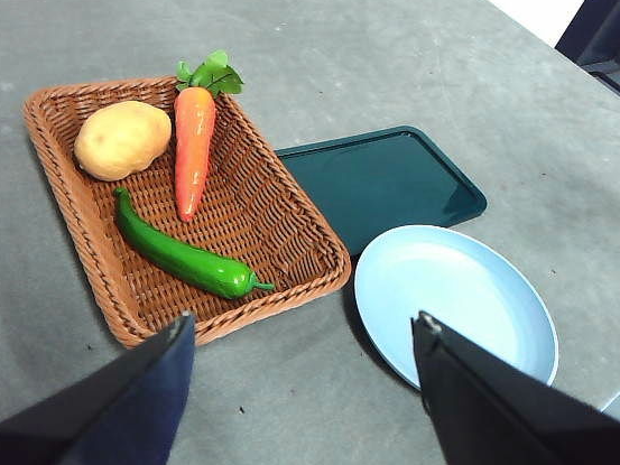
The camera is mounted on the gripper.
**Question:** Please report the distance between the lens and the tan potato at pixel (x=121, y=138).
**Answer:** 44.5 centimeters

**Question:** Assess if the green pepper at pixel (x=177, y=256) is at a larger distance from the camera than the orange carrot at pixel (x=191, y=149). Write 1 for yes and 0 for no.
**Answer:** 0

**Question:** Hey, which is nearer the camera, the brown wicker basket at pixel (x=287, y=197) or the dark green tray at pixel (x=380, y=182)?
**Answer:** the brown wicker basket

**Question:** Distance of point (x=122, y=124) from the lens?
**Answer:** 44.9 centimeters

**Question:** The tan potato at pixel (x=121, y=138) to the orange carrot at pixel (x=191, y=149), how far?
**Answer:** 6.1 centimeters

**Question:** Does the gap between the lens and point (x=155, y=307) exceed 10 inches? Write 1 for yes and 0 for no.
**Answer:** 1

